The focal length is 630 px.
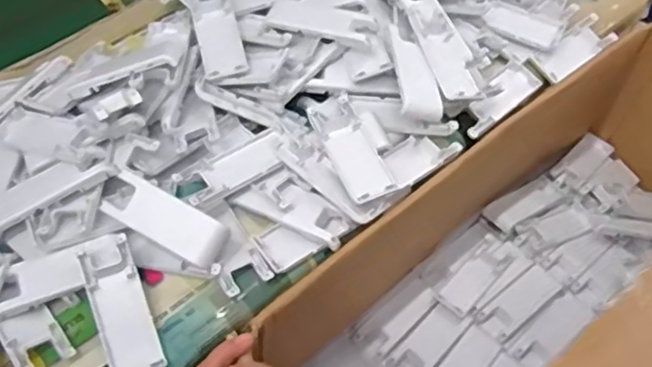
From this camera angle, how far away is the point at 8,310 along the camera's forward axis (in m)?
0.456

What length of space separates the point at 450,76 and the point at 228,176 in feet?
0.711

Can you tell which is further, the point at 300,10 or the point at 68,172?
the point at 300,10

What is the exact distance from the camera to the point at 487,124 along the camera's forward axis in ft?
1.976

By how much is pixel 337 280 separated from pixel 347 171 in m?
0.093

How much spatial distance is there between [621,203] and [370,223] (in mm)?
402

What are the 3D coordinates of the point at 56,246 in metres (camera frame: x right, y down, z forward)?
(-0.208, 0.048, 0.482)

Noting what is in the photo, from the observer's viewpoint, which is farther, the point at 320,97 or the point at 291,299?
the point at 320,97

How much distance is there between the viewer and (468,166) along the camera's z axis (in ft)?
1.831

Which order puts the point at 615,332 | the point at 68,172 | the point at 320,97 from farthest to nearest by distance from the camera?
1. the point at 320,97
2. the point at 68,172
3. the point at 615,332

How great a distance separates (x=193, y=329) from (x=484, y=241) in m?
0.365

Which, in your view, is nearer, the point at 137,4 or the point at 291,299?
the point at 291,299

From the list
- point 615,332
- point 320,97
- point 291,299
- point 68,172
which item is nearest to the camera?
point 615,332

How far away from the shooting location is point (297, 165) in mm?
523

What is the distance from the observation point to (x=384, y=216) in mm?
508

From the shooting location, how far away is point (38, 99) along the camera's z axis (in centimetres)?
55.8

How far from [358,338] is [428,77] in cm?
26.7

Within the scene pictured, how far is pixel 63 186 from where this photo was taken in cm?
49.5

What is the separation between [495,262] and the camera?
2.265 feet

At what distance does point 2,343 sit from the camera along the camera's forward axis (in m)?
0.448

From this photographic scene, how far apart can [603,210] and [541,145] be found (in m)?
0.113

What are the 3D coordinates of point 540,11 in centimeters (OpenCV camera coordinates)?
(22.5, -17.9, 68.1)

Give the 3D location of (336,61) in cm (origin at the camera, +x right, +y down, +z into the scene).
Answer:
(1.0, -11.3, 60.1)
